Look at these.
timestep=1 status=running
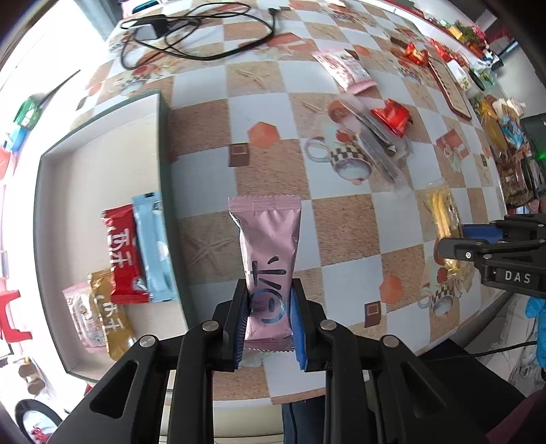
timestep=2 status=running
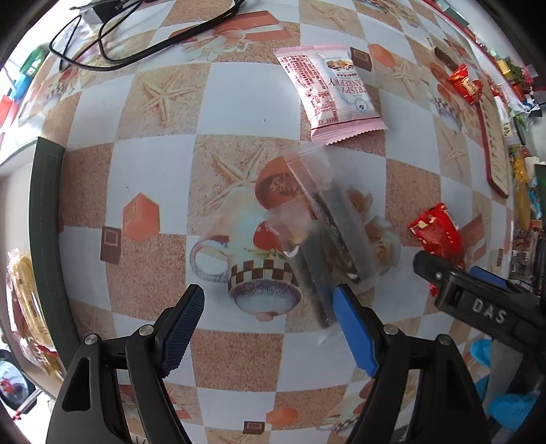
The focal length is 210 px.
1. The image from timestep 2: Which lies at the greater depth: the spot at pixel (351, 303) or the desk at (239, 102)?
It's the desk at (239, 102).
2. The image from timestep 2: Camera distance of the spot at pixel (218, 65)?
About 12.1 cm from the camera.
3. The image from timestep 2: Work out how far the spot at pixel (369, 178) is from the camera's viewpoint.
The depth is 13.7 cm.
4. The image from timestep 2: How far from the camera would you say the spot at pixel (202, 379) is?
Around 13.8 cm.
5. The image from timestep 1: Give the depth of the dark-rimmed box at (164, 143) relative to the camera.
Roughly 17.8 cm.
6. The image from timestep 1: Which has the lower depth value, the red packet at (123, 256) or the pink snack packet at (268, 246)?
The closer one is the pink snack packet.
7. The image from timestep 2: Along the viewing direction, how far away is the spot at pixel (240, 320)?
Looks like 13.7 cm.
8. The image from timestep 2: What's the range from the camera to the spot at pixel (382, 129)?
It's 13.5 cm away.
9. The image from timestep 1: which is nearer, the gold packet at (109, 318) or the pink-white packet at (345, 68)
The gold packet sits closer.
